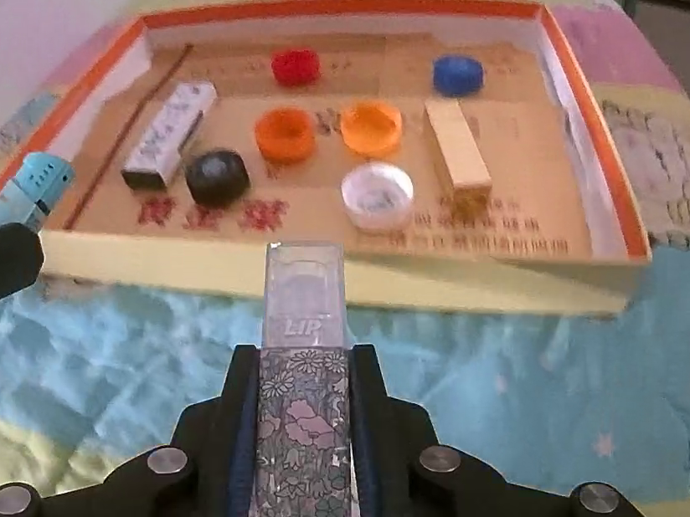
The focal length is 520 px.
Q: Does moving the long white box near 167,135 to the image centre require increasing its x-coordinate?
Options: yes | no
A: yes
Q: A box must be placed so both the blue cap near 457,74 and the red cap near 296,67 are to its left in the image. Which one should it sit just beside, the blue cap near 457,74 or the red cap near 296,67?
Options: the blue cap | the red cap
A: the blue cap
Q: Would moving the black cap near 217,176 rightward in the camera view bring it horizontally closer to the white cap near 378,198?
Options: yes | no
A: yes
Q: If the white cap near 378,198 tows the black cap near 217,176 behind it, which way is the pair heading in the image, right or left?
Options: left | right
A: right
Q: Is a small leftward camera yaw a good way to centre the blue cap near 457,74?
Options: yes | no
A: no
